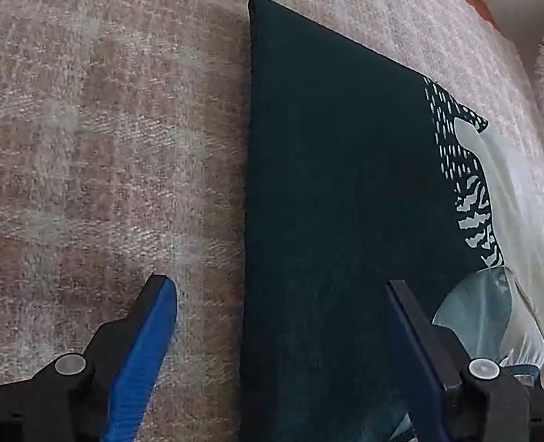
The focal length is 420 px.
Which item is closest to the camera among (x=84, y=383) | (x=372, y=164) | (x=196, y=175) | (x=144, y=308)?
(x=84, y=383)

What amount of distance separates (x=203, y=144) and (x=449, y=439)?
0.409 ft

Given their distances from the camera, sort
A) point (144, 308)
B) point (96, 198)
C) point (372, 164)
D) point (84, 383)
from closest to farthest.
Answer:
point (84, 383)
point (144, 308)
point (96, 198)
point (372, 164)

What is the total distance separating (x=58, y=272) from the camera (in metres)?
0.110

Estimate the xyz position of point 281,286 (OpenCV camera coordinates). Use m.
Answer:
(0.003, 0.022, 0.144)

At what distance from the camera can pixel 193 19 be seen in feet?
0.541

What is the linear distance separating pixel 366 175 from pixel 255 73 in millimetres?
64

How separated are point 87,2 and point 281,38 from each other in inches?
3.39

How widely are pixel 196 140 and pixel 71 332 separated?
80 millimetres

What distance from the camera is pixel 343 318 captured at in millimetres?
151

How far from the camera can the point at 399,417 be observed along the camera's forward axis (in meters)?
0.152

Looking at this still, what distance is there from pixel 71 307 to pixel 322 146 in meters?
0.112

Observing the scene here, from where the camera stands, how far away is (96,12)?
13.7 cm

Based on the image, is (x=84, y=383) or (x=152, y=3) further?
(x=152, y=3)

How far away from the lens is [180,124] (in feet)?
0.487

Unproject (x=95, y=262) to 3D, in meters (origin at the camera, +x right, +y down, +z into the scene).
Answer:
(-0.052, 0.013, 0.118)

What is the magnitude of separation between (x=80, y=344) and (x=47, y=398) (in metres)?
0.045

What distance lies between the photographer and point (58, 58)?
0.124 meters

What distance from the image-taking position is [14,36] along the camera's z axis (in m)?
0.115

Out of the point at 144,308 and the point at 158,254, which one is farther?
the point at 158,254

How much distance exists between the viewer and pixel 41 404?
0.213ft

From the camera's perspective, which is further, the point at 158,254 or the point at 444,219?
the point at 444,219

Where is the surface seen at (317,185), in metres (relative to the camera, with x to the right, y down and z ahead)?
(0.018, -0.014, 0.164)
